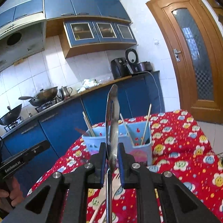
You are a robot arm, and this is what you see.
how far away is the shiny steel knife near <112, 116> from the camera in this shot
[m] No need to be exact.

0.12 metres

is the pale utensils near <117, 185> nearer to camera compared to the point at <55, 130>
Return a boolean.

true

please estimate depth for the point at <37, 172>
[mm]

613 millimetres

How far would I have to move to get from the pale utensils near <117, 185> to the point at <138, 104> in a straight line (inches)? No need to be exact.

43 inches

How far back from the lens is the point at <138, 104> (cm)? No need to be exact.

122 centimetres

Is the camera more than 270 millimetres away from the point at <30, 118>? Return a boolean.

true

